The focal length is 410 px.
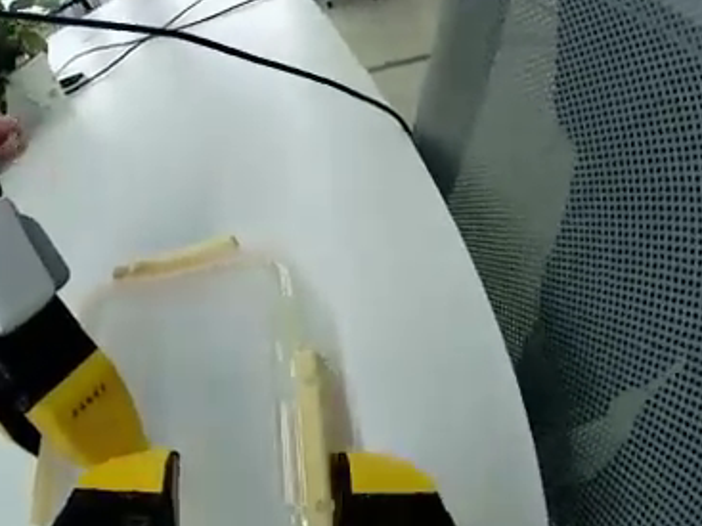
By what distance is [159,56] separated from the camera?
532mm

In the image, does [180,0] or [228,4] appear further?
[180,0]

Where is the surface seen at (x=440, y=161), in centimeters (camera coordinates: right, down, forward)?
(7.1, -7.6, 29.9)

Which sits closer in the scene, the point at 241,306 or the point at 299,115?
the point at 241,306

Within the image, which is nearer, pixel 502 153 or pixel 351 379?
pixel 351 379

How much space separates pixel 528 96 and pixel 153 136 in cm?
35.5

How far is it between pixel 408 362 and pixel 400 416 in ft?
0.092

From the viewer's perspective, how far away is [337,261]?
24.4 cm

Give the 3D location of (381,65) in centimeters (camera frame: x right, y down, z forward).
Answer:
(20.7, -103.4, 197.7)

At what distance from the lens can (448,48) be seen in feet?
0.784

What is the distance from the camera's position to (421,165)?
0.932ft

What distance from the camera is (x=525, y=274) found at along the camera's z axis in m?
0.234

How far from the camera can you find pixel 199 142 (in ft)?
1.142

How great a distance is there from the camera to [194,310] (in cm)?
23.6

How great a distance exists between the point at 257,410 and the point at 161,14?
91.4 centimetres

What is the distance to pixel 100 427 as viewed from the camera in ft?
0.285

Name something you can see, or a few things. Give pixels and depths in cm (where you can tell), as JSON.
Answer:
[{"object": "worktop", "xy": [224, 140], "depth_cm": 34.0}, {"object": "clear container", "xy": [224, 427]}]

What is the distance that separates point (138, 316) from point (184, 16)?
70.6cm
